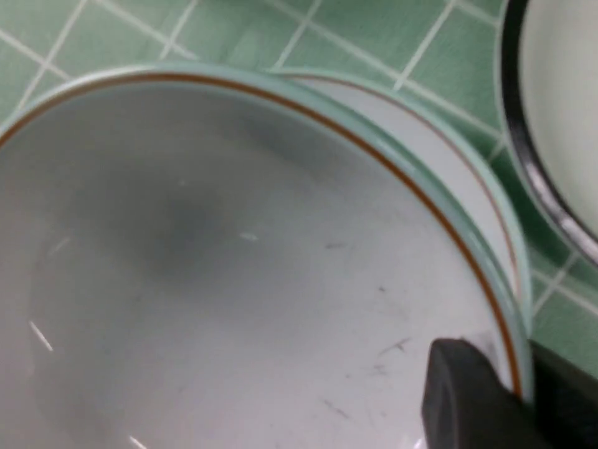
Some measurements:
viewer distance to point (175, 195) (inches): 5.8
estimated 3D distance, point (288, 429) to point (340, 77) (inches): 5.3
deeper of point (330, 337) and point (340, 77): point (340, 77)
farthest of point (309, 385) and point (20, 100): point (20, 100)
front-most of point (385, 40), point (288, 429): point (288, 429)
